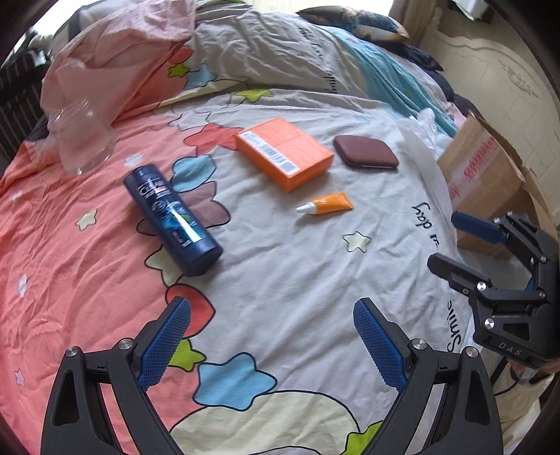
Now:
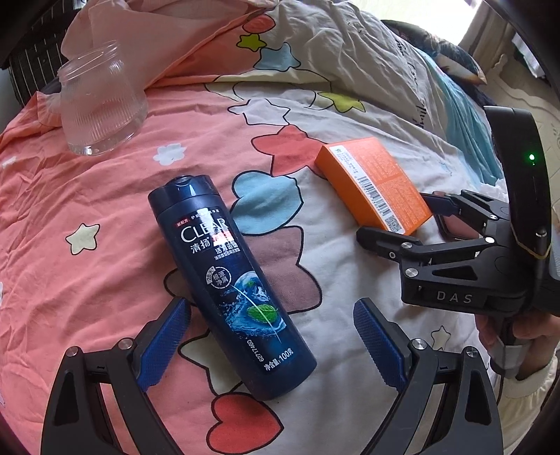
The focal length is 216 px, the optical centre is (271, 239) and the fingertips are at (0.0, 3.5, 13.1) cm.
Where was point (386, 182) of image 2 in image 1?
[284, 143]
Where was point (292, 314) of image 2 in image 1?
[210, 228]
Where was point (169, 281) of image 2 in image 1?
[139, 226]
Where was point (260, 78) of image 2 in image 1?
[189, 96]
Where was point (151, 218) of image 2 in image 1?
[127, 197]
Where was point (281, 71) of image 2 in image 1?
[202, 86]
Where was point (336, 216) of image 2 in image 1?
[240, 170]
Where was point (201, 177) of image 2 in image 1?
[150, 165]
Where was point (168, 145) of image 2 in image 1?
[132, 155]
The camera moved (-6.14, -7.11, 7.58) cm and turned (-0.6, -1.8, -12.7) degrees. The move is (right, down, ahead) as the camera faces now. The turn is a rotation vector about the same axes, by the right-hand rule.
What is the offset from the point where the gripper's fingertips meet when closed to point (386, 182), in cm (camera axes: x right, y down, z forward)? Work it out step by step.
Same point in image 1: (284, 143)
Lens distortion: too large to triangulate
Estimated depth ≈ 16.0 cm
Right of the camera ≈ 9.7 cm
Down from the camera ≈ -4.9 cm
Offset = (right, down, depth) − fingertips = (9.7, -4.9, 16.0) − (0.0, 3.5, 13.1) = (9.7, -8.4, 2.9) cm
Is that point where the fingertips would close? no
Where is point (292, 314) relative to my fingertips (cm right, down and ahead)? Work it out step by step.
Same point in image 1: (210, 228)
Lens distortion: small
Without the rotation = (210, 228) rotated by (0.6, 1.8, 12.7) degrees = (221, 214)
Shift in y = 214 − 314 = -100 px
Pixels from centre = 214 − 239 = -25 px
Depth = (focal length × move down − pixels from centre × move ahead) / shift = (216 × (-7.11) − (-25) × 7.58) / (-100) = (-1535.76 − (-189.5)) / (-100) = -1346.26 / (-100) = 13.5 cm
Right of the camera ≈ 1.4 cm
Down from the camera ≈ 4.9 cm
Offset = (right, down, depth) − fingertips = (1.4, 4.9, 13.5) − (0.0, 3.5, 13.1) = (1.4, 1.4, 0.4) cm
Is that point where the fingertips would close? maybe
